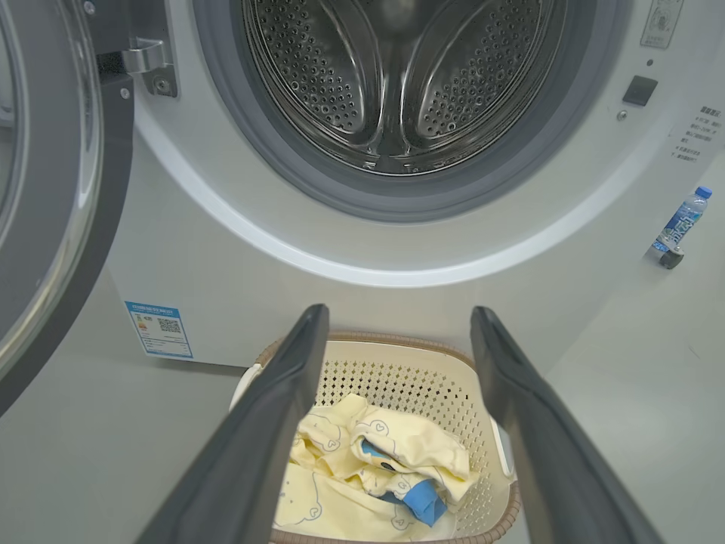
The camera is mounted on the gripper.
est. distance the point at (445, 443) to the clothes seen at (374, 468) = 84 mm
the point at (135, 123) distance from viewpoint = 322 mm
straight-line distance the point at (135, 123) to the point at (421, 279) = 309 mm
the point at (112, 376) to the point at (245, 84) dist = 456 mm
the point at (112, 376) vs the clothes seen at (374, 468) depth delta = 128 mm
the point at (126, 502) depth estimate = 435 mm
distance from camera to the point at (245, 84) = 312 mm
